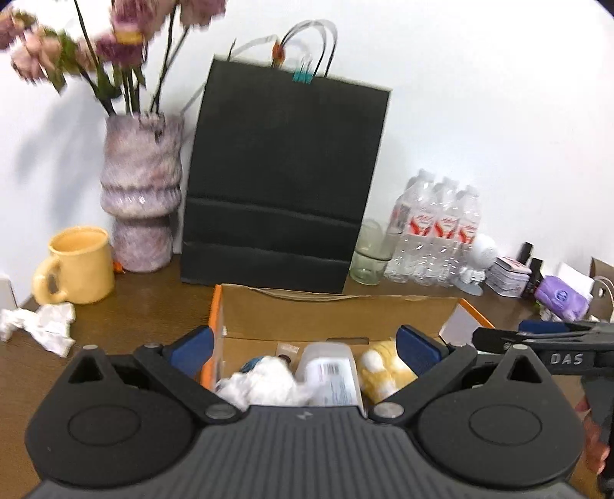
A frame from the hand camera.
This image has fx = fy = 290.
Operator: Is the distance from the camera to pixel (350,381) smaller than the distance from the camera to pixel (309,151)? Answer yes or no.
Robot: Yes.
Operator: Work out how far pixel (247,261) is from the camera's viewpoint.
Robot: 0.415 m.
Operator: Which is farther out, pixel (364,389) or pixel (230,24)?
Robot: Pixel (230,24).
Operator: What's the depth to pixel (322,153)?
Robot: 0.372 m.
